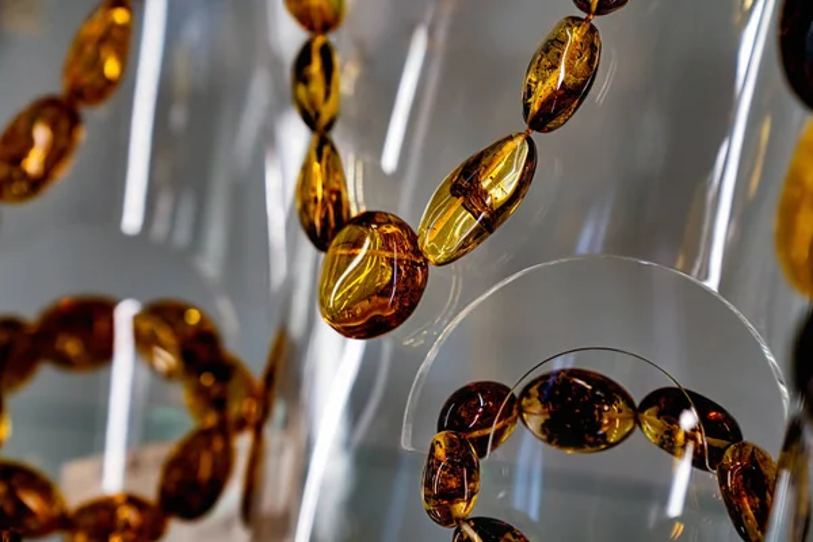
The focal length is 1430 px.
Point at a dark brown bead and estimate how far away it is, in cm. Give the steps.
Position in the image: (577, 411)
Opposite edges: (519, 400), (634, 420)
Size in the image = sqrt((634 - 519)^2 + (420 - 400)^2) = 117 px
Physical size ≈ 1.9 cm
Depth = focal length * physical size / size in the image = 1430 * 1.9 / 117 = 23.2 cm
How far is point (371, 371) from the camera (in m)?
0.260
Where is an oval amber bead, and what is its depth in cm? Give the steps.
Position in the image: (477, 198)
Opposite edges: (424, 255), (531, 140)
Size in the image = sqrt((531 - 424)^2 + (255 - 140)^2) = 157 px
Physical size ≈ 2.5 cm
Depth = focal length * physical size / size in the image = 1430 * 2.5 / 157 = 22.8 cm
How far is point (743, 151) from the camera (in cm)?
23.0
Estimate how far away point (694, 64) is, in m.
0.231
